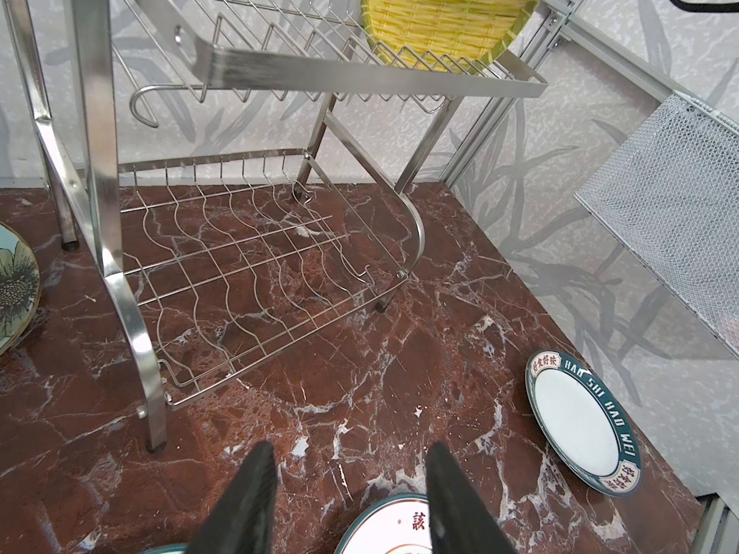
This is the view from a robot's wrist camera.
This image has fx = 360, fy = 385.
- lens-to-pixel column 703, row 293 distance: 526 millimeters.
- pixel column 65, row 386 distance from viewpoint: 309 millimeters.
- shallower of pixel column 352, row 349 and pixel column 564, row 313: Pixel column 352, row 349.
